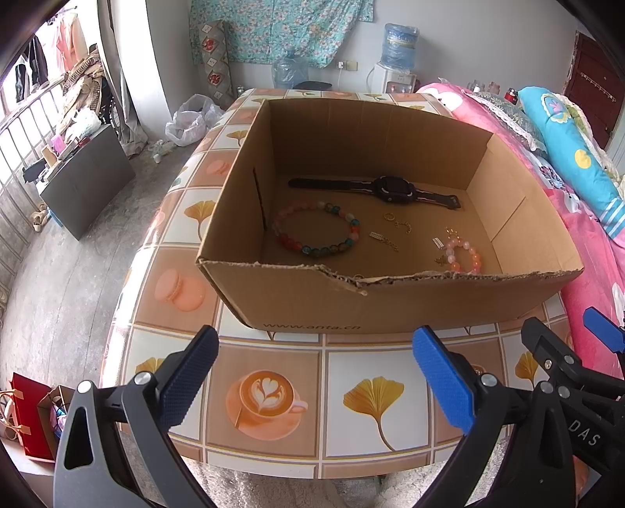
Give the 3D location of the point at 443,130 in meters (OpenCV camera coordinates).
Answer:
(0.166, -0.169, 0.239)

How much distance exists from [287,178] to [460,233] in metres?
0.239

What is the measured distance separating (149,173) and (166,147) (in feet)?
0.746

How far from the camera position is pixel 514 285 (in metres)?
0.120

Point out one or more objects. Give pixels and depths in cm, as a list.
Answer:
- tabletop (274,460): 14.1 cm
- open cardboard box (391,304): 13.6 cm

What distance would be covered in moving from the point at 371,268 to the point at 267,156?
6.56 inches

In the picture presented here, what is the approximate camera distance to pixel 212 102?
130.6 centimetres

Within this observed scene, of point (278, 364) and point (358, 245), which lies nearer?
point (278, 364)

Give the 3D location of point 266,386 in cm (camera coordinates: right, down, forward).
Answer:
(-3.9, 10.1, 17.7)

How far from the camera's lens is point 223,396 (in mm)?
169

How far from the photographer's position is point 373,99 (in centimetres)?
52.2

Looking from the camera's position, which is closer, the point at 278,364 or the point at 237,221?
the point at 237,221

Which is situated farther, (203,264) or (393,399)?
(393,399)

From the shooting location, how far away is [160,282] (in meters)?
0.221

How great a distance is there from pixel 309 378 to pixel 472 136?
34.5 centimetres

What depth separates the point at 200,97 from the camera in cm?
123.8

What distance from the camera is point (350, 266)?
237 millimetres

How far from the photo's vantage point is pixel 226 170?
1.056 ft
